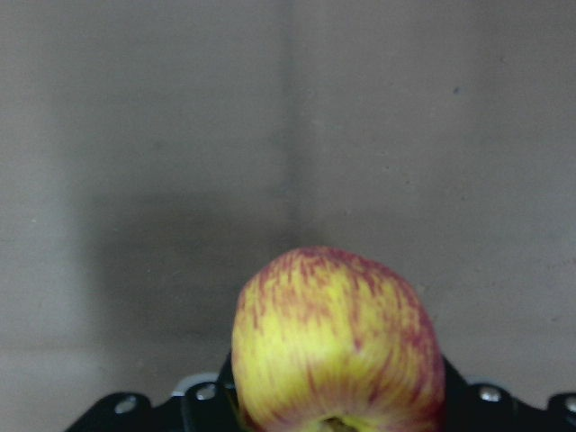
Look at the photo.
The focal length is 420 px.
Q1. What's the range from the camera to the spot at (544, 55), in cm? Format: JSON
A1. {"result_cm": 14.9}

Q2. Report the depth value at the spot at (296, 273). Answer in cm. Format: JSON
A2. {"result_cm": 11.8}

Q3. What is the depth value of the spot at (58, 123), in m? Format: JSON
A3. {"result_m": 0.158}

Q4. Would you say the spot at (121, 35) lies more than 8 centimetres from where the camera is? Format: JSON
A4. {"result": true}

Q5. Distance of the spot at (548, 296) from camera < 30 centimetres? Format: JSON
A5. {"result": true}

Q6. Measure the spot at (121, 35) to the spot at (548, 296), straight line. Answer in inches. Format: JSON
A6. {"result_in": 7.6}

